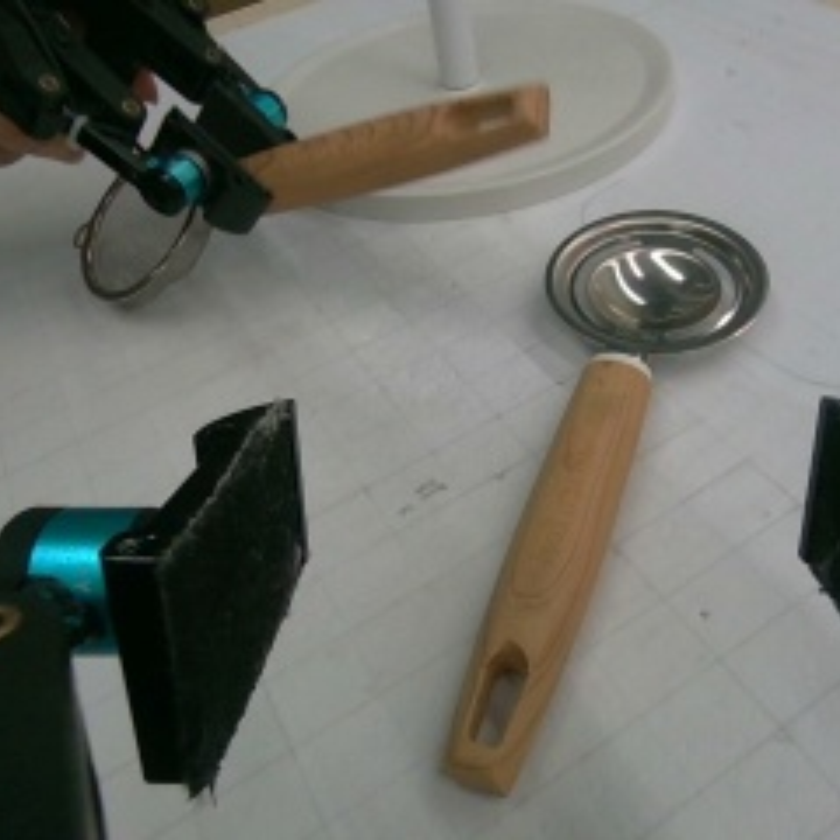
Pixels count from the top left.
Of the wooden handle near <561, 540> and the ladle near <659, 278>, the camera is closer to the wooden handle.
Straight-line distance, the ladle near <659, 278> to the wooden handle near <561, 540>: 11.2 cm.
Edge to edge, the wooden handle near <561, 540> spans 2.1 cm.
